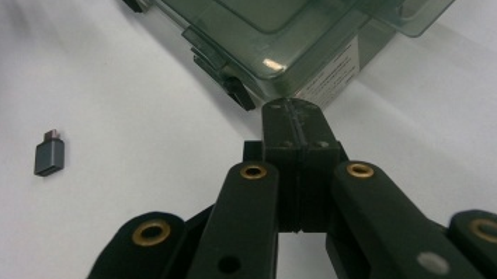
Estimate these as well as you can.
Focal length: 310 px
1. Verify: width of the small adapter at (51,149) > 3 centimetres?
no
2. the depth at the small adapter at (51,149)? Answer in cm. Round it.
17 centimetres
3. what's the real distance the box at (288,24) to the small label at (323,87)
Answer in cm. Round it.
3 centimetres
